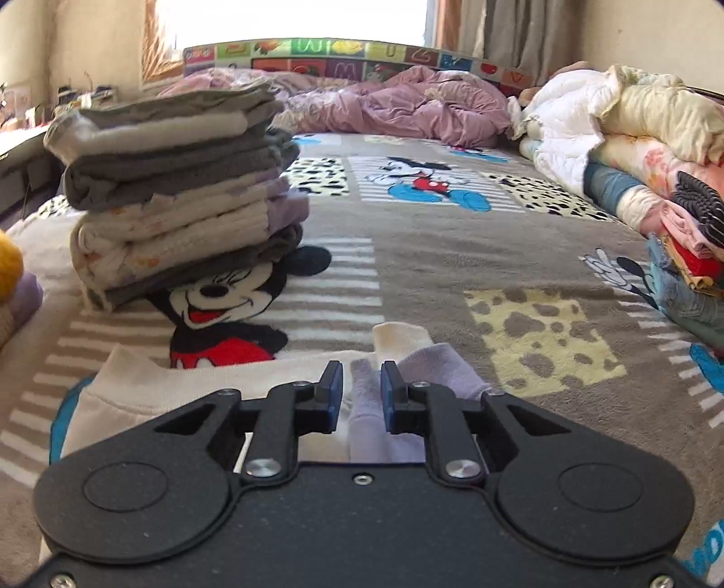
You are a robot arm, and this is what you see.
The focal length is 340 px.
Of the crumpled pink duvet at column 398, row 104 and the Mickey Mouse blanket at column 430, row 253, the camera is farther from the crumpled pink duvet.
Seen from the camera, the spot at column 255, row 135 lies at a depth of three hundred six millimetres.
The image puts the spot at column 132, row 291 at a depth of two hundred sixty-one millimetres.
In this image, the depth of the spot at column 199, row 276 is roughly three hundred one millimetres.
Seen from the camera, the spot at column 597, row 476 lies at a depth of forty-eight millimetres.
The 3D distance between the Mickey Mouse blanket at column 430, row 253 and the spot at column 327, row 269 comes to one hundred twenty-two millimetres.
Of the two, the spot at column 327, row 269 and the spot at column 462, row 247, the one nearest the camera is the spot at column 327, row 269.
